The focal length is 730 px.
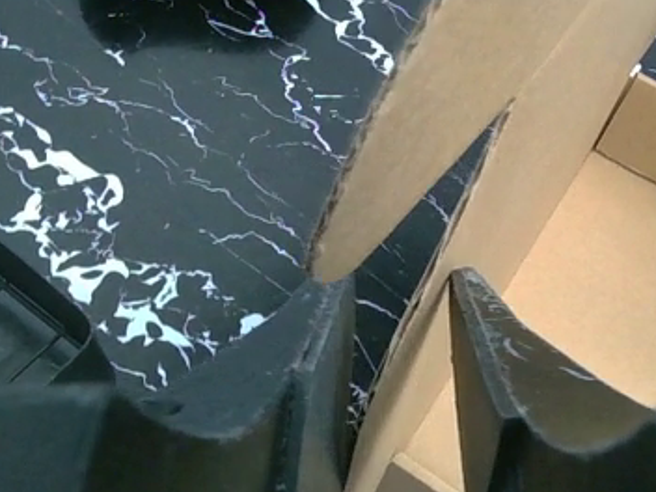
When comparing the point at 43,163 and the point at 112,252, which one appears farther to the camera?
the point at 43,163

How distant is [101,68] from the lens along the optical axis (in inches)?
17.09

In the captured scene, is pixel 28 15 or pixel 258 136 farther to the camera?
pixel 28 15

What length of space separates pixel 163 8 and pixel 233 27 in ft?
0.15

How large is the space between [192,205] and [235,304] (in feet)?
0.20

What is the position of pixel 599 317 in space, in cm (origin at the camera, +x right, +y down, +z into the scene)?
(14.3, 3.8, 37.2)

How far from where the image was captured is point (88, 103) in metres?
0.42

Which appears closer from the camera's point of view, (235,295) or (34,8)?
(235,295)

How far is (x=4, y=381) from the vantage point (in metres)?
0.34

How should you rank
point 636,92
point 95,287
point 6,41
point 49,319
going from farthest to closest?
point 6,41 → point 636,92 → point 95,287 → point 49,319

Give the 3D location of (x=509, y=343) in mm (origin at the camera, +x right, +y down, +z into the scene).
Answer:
(24, 13, 95)

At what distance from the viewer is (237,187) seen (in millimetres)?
398

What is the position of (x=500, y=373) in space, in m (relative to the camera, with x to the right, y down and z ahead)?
(0.020, 0.015, 0.084)

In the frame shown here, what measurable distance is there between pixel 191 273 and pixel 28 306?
0.246ft

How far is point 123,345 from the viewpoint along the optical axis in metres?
0.35

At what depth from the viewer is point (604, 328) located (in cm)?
36.9

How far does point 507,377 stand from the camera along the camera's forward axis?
0.272 feet

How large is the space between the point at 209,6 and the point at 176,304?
213 mm

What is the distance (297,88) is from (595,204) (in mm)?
191

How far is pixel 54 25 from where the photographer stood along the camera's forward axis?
448 millimetres

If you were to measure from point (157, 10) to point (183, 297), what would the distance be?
0.671 ft

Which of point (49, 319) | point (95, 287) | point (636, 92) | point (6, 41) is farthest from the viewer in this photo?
point (6, 41)

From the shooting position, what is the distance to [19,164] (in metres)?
0.39
